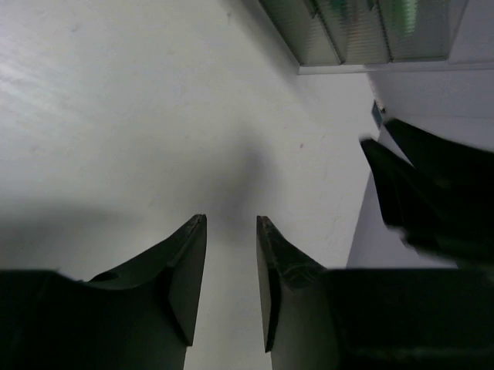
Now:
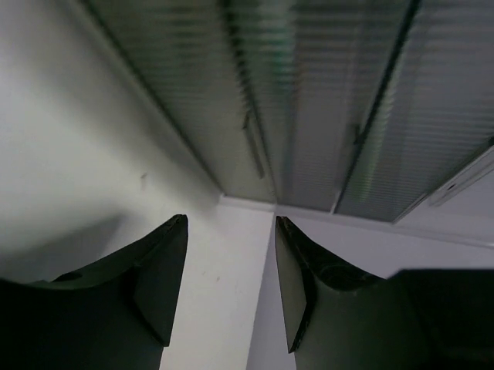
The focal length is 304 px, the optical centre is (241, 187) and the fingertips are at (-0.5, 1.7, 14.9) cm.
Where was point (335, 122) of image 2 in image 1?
out of view
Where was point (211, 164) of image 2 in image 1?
[284, 29]
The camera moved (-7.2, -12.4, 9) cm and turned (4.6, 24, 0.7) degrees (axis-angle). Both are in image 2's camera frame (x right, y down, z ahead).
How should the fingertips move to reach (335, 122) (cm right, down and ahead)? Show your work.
Same point in image 1: out of view, so can't triangulate
Estimated depth ≈ 13.6 cm
Right of the camera = (x - centre x) × depth / focal length = (335 - 241) × 13.6 / 304 = 4.2 cm
Down from the camera = (y - centre y) × depth / focal length = (122 - 187) × 13.6 / 304 = -2.9 cm
From the fingertips = (right, down, depth) - fingertips = (4.2, -2.9, 13.6) - (-0.5, 1.7, 14.9) = (4.7, -4.6, -1.3) cm
Between the fingers? no
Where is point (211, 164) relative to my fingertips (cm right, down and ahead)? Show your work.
Same point in image 1: (284, 29)
Lens distortion: small
Without the rotation = (284, 29) rotated by (-4.6, -24, -0.7) degrees = (153, 55)
Parallax in y = 55 - 164 = -109 px
Pixels from centre = 55 - 187 = -132 px
Depth = (focal length × move down - pixels from centre × move ahead) / parallax = (304 × (-12.4) - (-132) × 9) / (-109) = (-3769.6 - (-1188)) / (-109) = -2581.6 / (-109) = 23.7 cm
Right of the camera = (x - centre x) × depth / focal length = (211 - 241) × 23.7 / 304 = -2.3 cm
Down from the camera = (y - centre y) × depth / focal length = (164 - 187) × 23.7 / 304 = -1.8 cm
From the fingertips = (right, down, depth) - fingertips = (-2.3, -1.8, 23.7) - (-0.5, 1.7, 14.9) = (-1.8, -3.5, 8.8) cm
Between the fingers? no
